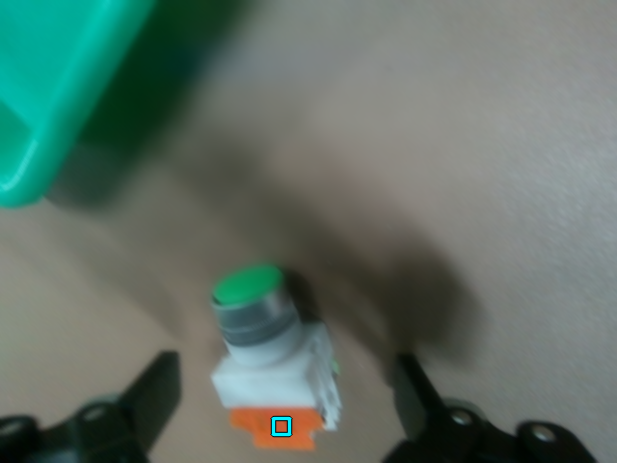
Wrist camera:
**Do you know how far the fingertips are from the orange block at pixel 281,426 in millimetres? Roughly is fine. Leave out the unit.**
33

